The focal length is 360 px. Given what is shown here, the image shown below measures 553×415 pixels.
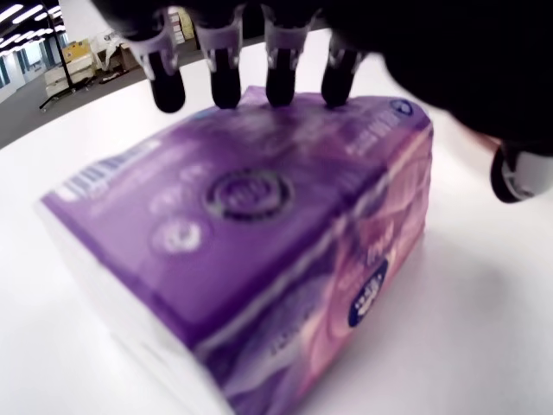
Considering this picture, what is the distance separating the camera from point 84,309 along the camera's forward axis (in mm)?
171

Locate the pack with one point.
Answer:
[251,251]

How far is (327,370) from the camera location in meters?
0.130

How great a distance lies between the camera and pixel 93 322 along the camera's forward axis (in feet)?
0.535

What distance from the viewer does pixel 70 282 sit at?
19.1cm

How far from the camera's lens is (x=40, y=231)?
0.810ft
